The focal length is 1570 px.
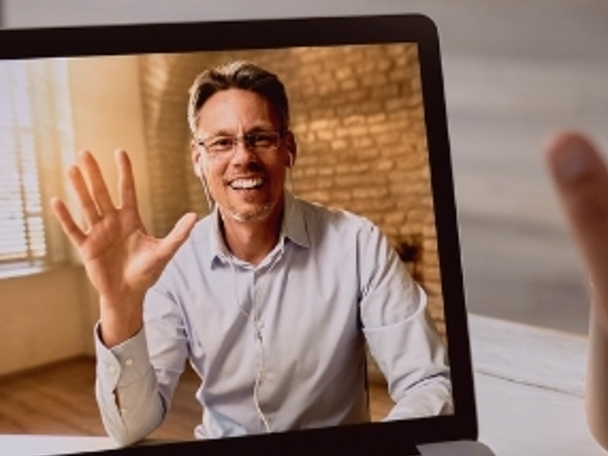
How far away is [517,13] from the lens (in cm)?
432

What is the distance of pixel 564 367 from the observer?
3.74 ft

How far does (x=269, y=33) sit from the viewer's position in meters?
0.98

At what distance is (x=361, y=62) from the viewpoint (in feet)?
3.28

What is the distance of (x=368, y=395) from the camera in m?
0.97

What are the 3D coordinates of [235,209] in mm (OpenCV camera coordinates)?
(-41, -11, 951)

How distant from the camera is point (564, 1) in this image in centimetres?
445

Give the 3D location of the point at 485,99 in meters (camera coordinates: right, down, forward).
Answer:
(0.43, -0.31, 3.69)

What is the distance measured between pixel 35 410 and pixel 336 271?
0.19m

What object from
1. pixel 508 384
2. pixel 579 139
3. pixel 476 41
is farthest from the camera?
pixel 476 41

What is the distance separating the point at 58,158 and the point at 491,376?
365 mm

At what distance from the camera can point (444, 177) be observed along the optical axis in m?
1.00

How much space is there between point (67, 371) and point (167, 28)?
0.22m

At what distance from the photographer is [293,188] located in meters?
0.96

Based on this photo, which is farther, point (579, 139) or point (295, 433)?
point (295, 433)

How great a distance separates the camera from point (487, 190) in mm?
3171

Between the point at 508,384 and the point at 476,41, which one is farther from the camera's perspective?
the point at 476,41

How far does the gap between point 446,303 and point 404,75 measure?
0.15m

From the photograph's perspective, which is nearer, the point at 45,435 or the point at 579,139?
the point at 579,139

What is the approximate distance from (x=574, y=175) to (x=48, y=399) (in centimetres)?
37

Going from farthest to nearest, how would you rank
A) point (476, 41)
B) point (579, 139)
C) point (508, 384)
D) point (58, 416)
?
1. point (476, 41)
2. point (508, 384)
3. point (58, 416)
4. point (579, 139)

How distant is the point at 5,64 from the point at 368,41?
0.23m

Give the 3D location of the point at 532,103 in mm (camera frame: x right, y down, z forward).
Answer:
(541, -295, 3674)
